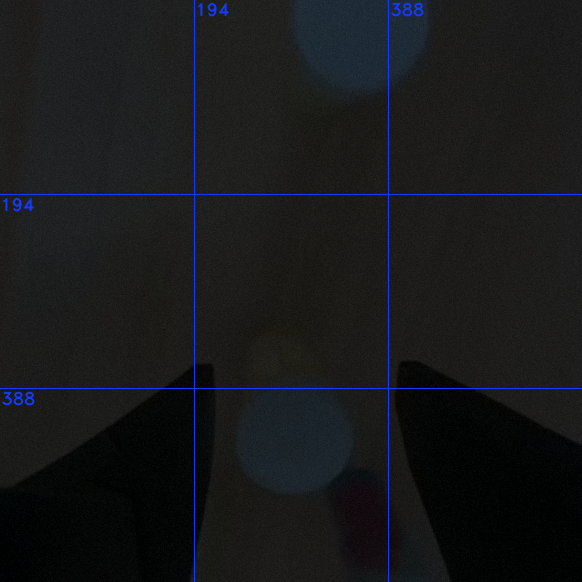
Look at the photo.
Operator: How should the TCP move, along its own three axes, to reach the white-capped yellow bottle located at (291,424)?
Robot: The move is 0.1 in to the left, 0.4 in down and 0.1 in forward.
